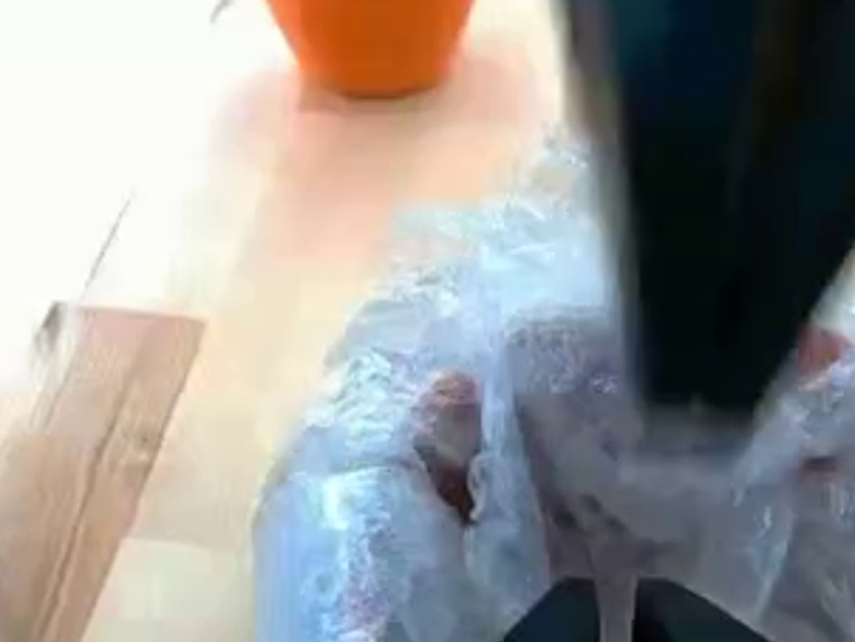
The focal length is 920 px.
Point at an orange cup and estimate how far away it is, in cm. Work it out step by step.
Location: (375, 9)
Opposite edges: (276, 19), (468, 19)
Size in the image = 468 - 276 = 192 px
True size ≈ 6.4 cm
Depth = focal length · true size / size in the image = 920 · 6.4 / 192 = 30.7 cm
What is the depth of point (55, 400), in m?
0.243
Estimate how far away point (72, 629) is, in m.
0.210
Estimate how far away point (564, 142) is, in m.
0.312
